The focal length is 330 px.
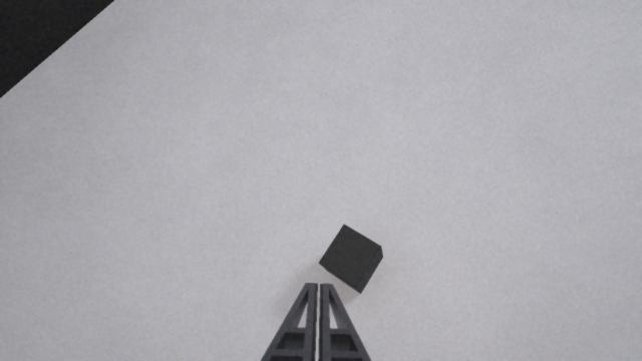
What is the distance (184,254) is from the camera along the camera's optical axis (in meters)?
0.200

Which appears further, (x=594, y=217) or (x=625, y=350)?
(x=594, y=217)

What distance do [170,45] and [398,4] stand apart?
19.3 cm

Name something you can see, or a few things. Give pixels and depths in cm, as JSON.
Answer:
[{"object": "block", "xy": [352, 258], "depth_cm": 15.4}]

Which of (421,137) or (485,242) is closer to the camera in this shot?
(485,242)

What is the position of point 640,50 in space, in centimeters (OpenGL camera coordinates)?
(18.7, 7.6, -19.5)

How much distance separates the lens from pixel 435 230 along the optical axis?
176mm

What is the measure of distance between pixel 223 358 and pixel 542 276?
0.162 m

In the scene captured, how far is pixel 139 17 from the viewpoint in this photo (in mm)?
313

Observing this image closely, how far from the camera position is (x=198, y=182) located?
0.723ft

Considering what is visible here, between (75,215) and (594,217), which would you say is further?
(75,215)

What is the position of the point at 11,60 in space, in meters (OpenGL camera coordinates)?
(-0.391, 0.152, -0.420)

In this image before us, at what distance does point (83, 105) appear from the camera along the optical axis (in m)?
0.277

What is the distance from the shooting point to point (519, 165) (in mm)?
181

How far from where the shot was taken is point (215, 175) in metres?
0.220

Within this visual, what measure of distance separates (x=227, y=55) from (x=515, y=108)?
0.210 metres

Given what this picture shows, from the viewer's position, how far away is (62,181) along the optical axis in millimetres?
246

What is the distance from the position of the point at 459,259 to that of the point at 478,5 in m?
0.181
